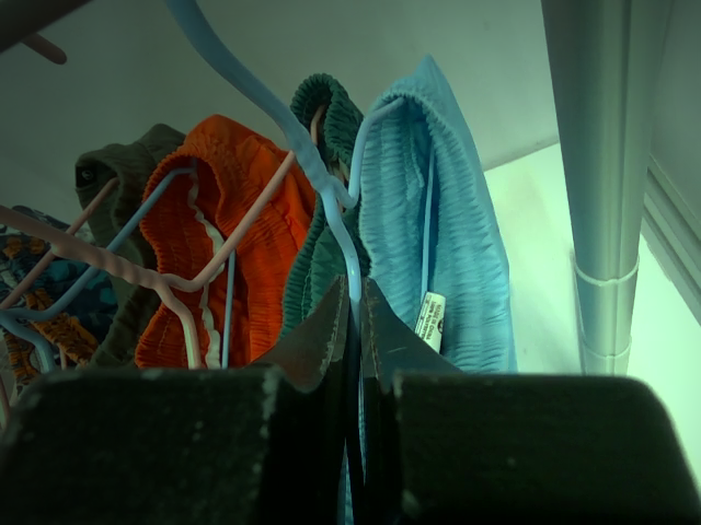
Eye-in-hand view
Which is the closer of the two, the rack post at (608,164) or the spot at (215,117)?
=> rack post at (608,164)
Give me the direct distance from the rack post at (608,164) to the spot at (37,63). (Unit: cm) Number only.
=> 46.5
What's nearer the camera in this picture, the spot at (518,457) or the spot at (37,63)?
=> spot at (518,457)
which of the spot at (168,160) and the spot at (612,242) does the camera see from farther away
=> spot at (168,160)
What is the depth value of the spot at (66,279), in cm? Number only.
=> 38.0
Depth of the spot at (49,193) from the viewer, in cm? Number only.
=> 47.6
